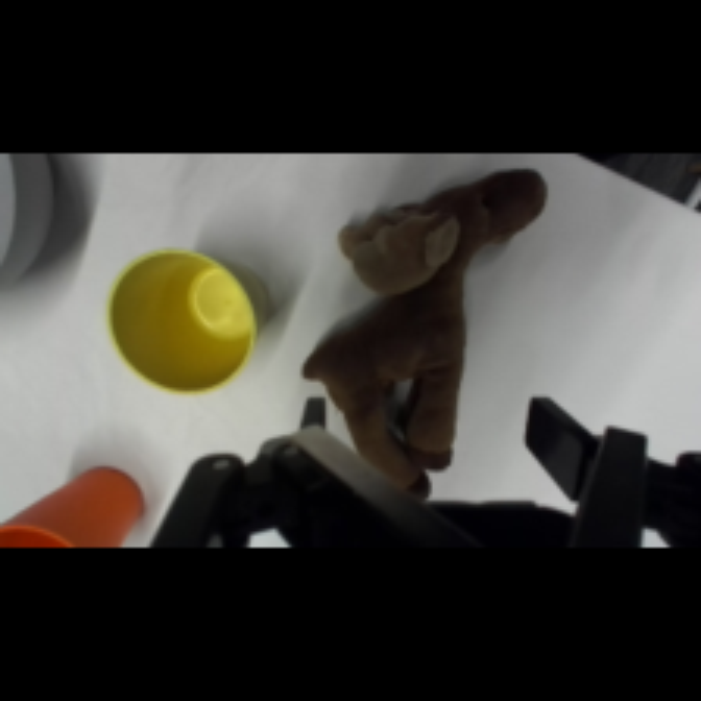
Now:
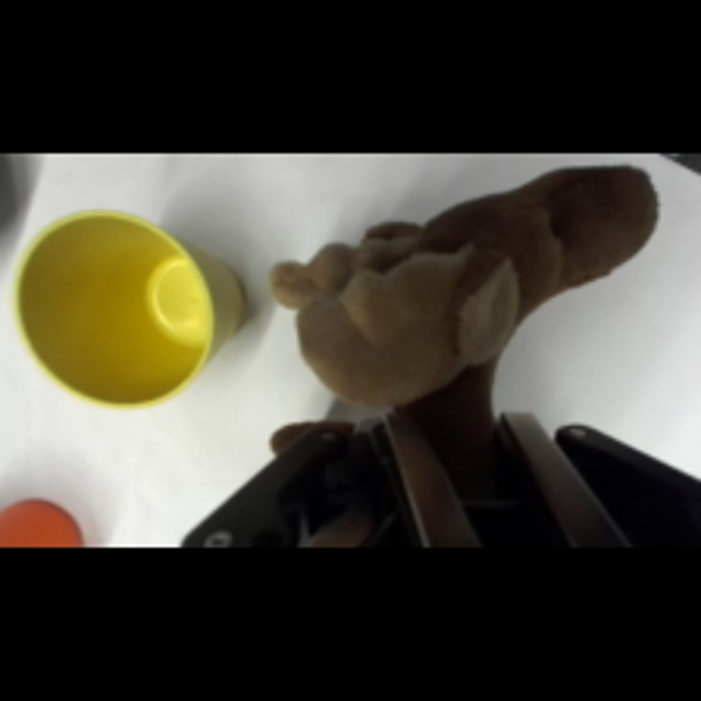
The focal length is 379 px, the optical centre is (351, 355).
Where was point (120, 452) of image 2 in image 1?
[171, 427]
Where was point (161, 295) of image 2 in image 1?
[200, 299]
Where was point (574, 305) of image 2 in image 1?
[537, 296]
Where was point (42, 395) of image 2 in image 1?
[105, 383]
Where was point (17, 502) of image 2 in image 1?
[89, 469]
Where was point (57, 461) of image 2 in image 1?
[120, 436]
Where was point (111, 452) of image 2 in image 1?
[163, 427]
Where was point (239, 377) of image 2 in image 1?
[265, 363]
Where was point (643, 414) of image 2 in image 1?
[595, 383]
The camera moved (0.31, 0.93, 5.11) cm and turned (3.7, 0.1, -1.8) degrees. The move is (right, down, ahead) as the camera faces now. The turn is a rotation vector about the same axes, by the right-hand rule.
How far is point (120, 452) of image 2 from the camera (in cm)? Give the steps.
Same point in image 1: (171, 427)
Lens distortion: small
Without the rotation = (171, 427) rotated by (-3.7, -0.1, 1.8) degrees = (165, 447)
Shift in x = 165 − 120 = 45 px
Pixels from centre = 165 − 351 = -186 px
Depth = (focal length × move right − pixels from centre × move ahead) / shift = (379 × 0.31 − (-186) × 5.11) / 45 = (117.49 − (-950.46)) / 45 = 1067.95 / 45 = 23.7 cm
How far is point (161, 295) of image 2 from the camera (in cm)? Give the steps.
Same point in image 1: (200, 299)
Lens distortion: small
Without the rotation = (200, 299) rotated by (-3.7, -0.1, 1.8) degrees = (202, 319)
Shift in x = 202 − 161 = 41 px
Pixels from centre = 202 − 351 = -149 px
Depth = (focal length × move right − pixels from centre × move ahead) / shift = (379 × 0.31 − (-149) × 5.11) / 41 = (117.49 − (-761.39)) / 41 = 878.88 / 41 = 21.4 cm
